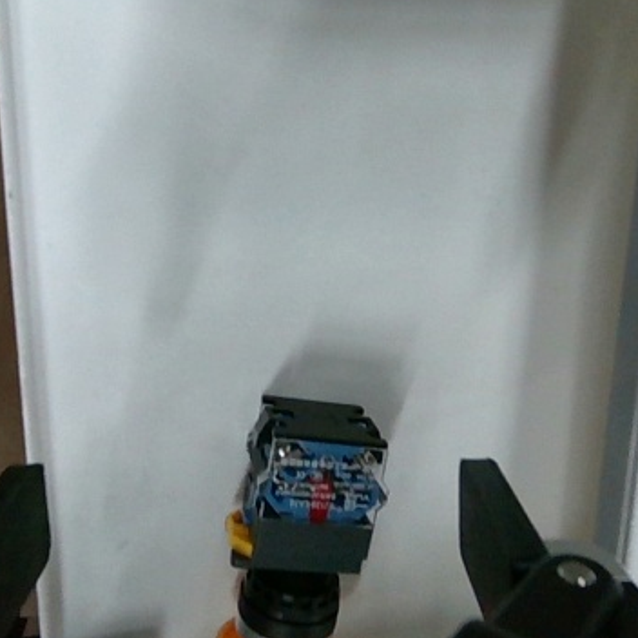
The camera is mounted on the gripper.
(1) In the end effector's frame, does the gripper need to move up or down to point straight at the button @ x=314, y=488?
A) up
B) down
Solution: B) down
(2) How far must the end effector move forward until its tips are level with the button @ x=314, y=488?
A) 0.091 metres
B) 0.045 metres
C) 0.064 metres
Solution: C) 0.064 metres
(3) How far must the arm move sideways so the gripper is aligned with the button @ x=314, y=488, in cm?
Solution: right: 1.6 centimetres
